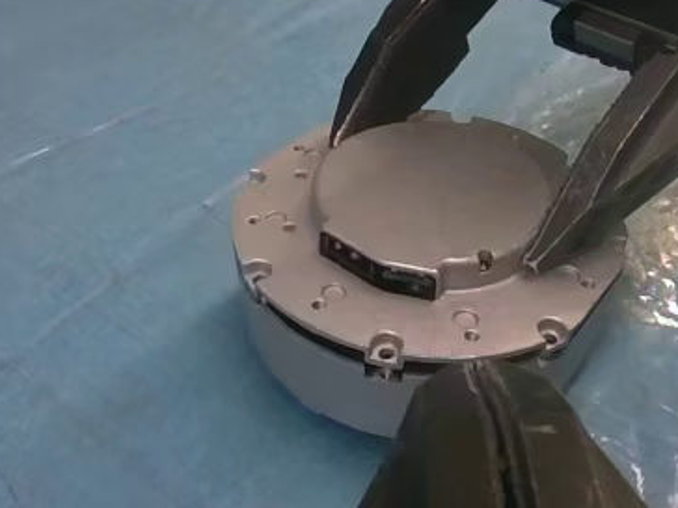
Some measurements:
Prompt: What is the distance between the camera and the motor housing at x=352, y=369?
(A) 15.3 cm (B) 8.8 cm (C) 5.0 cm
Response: A

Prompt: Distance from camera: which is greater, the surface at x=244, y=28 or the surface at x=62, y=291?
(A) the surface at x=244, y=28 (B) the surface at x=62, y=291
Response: A

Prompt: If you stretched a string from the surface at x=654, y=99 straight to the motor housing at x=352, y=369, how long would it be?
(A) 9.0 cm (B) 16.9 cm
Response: A

